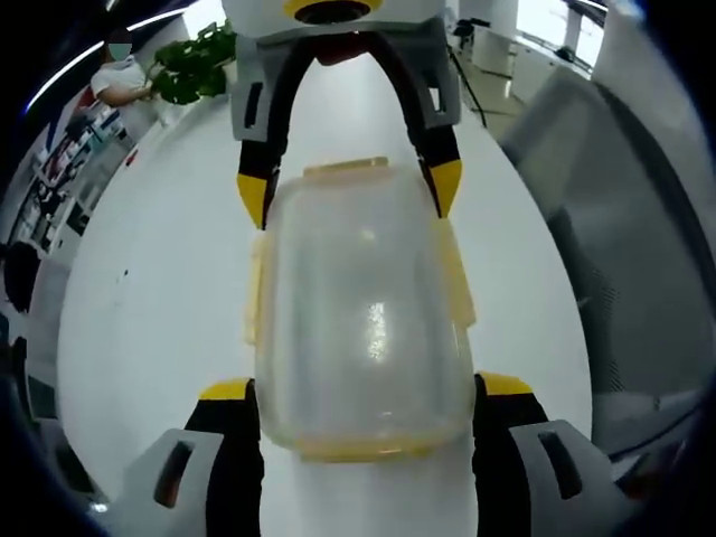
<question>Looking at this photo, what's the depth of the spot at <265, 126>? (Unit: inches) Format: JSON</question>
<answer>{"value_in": 4.0}</answer>
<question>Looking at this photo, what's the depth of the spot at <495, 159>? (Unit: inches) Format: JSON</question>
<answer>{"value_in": 10.0}</answer>
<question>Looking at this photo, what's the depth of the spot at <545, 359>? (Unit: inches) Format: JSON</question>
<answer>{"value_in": 6.0}</answer>
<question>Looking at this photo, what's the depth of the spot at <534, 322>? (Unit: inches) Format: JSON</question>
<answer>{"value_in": 6.6}</answer>
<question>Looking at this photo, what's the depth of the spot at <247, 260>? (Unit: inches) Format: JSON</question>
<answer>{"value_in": 8.6}</answer>
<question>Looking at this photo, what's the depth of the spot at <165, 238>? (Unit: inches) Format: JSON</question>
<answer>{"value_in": 9.9}</answer>
